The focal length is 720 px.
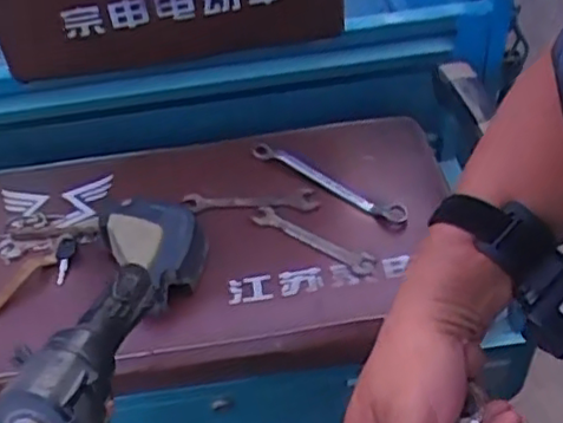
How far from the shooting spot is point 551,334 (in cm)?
42.4

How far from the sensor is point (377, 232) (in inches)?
31.85

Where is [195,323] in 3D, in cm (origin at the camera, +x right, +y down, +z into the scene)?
(-8.9, 11.5, 74.5)

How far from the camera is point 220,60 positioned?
2.867 ft

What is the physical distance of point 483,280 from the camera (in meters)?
0.430

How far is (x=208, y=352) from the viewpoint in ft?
2.388

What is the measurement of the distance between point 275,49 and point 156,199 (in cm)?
23.5

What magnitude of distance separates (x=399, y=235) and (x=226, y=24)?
0.311 meters

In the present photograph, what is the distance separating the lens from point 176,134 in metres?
0.946

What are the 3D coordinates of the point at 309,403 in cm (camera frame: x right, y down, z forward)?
(3.2, 21.6, 81.5)

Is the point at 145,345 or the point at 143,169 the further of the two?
the point at 143,169

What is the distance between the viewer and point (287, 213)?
2.707ft

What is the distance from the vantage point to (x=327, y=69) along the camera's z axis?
2.980 ft

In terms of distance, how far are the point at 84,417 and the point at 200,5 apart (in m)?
0.521

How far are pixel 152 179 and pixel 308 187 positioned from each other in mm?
188

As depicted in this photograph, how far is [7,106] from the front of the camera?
892 mm

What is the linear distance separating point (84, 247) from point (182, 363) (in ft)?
0.600

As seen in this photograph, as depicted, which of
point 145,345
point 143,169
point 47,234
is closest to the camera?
point 145,345

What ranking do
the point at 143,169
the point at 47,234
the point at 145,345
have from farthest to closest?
the point at 143,169, the point at 47,234, the point at 145,345

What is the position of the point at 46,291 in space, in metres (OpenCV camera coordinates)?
(-0.255, 0.086, 0.776)

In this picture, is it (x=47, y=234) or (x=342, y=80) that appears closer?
(x=47, y=234)

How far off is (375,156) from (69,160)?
38.9cm

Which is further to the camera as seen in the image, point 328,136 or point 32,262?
point 328,136
